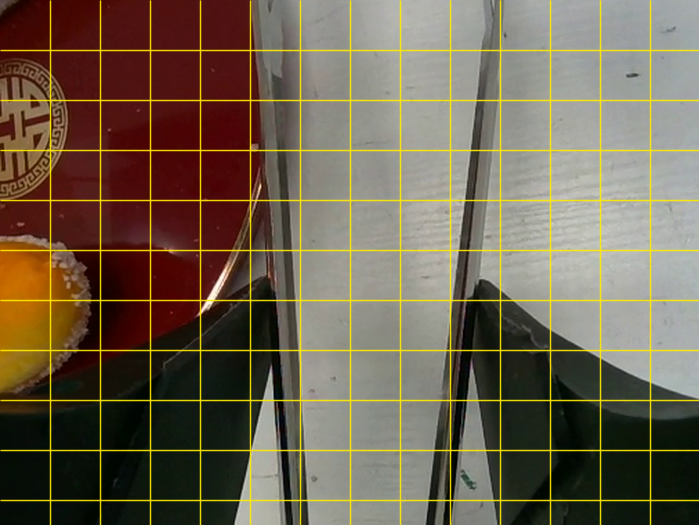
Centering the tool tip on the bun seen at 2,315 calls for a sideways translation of 135 millimeters left.
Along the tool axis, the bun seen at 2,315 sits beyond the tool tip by 16 millimeters.
